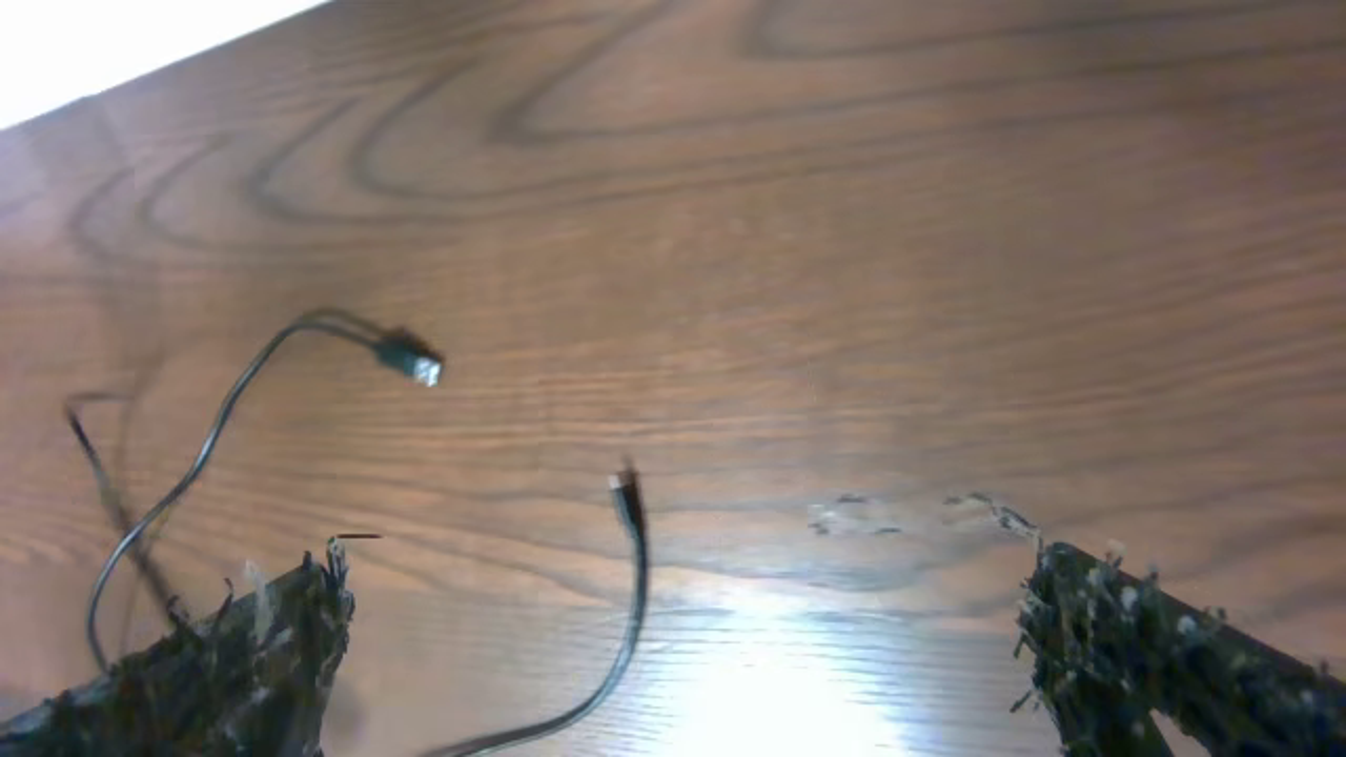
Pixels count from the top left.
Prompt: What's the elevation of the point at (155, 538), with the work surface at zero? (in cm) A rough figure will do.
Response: 0 centimeters.

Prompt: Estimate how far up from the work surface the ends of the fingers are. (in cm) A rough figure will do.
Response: 21 centimeters.

